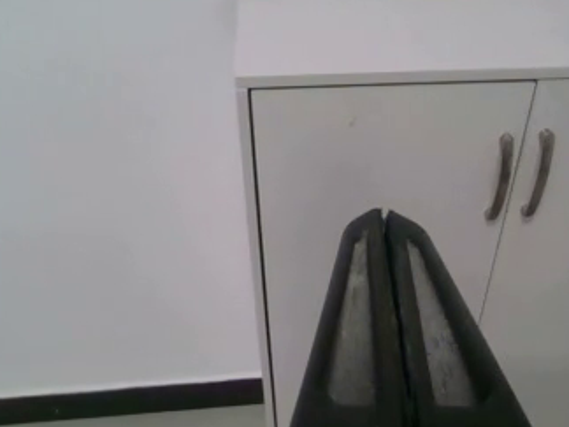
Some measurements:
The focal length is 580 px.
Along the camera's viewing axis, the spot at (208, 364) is 1004 mm out.
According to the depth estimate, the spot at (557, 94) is 463 mm from the camera.
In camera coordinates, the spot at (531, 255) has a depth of 562 mm.
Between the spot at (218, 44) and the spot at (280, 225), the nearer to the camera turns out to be the spot at (280, 225).
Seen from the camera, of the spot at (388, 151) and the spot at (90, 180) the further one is the spot at (90, 180).
